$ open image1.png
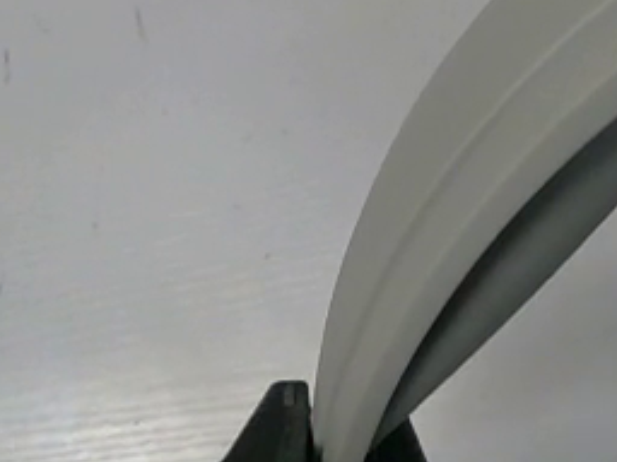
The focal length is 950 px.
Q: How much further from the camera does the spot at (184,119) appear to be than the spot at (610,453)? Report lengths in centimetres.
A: 6.0
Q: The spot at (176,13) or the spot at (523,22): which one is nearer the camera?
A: spot at (523,22)
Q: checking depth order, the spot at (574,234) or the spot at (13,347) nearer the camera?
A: spot at (574,234)
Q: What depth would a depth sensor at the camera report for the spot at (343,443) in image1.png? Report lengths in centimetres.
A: 10.9
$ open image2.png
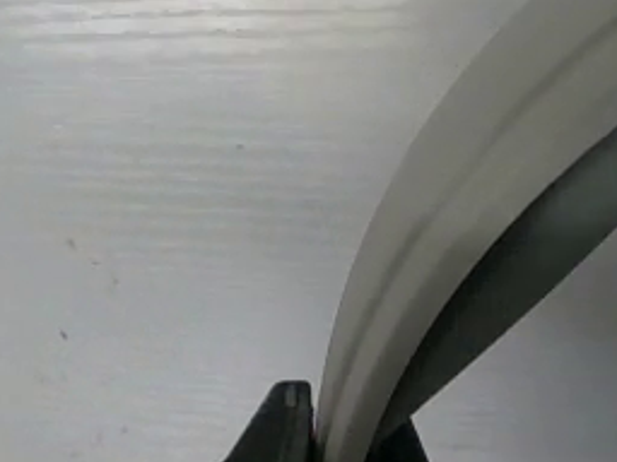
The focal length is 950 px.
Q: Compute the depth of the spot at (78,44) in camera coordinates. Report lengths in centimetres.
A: 27.5
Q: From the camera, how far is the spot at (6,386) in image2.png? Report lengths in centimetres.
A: 30.1
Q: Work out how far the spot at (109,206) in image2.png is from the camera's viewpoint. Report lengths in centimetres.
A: 28.3
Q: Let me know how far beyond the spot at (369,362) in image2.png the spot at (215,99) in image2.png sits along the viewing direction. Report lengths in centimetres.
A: 16.5
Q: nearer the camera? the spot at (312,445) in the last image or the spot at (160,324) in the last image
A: spot at (312,445) in the last image
